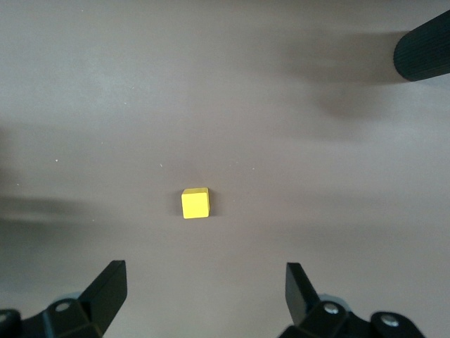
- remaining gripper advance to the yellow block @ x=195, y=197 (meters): 0.361
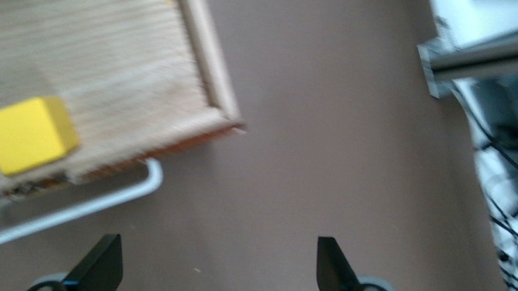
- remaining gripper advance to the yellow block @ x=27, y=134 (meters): 0.100
